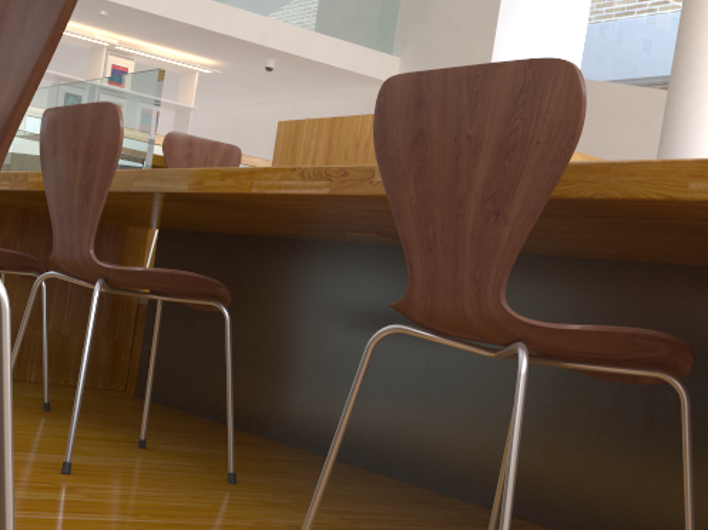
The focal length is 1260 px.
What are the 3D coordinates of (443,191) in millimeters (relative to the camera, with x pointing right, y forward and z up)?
(112, 1606, 91)

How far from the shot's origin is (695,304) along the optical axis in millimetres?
2363

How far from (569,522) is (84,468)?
97cm

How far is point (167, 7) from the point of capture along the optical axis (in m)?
9.40

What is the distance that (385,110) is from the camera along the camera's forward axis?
1727mm

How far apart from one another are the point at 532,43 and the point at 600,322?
25.1 ft

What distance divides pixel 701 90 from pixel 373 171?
419 centimetres

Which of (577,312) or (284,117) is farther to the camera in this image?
(284,117)

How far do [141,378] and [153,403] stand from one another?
6.6 inches

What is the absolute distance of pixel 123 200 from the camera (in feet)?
9.80

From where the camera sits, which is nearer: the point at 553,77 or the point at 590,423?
the point at 553,77

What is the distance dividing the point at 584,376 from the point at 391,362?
2.07ft

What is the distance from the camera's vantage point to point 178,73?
11194 mm

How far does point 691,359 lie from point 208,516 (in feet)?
2.82

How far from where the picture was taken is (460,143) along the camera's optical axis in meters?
1.58

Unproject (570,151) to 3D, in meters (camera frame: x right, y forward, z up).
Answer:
(0.24, 1.46, 0.13)

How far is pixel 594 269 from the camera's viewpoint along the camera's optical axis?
2.58 metres

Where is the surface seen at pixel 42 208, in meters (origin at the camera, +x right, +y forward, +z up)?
(-0.99, 3.98, 0.18)

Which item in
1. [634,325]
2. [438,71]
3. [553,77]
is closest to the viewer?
[553,77]

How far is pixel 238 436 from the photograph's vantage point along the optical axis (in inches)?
133

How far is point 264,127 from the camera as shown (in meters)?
12.5

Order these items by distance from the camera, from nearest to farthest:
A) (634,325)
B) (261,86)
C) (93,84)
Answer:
(634,325), (93,84), (261,86)

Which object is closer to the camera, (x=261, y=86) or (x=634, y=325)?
(x=634, y=325)
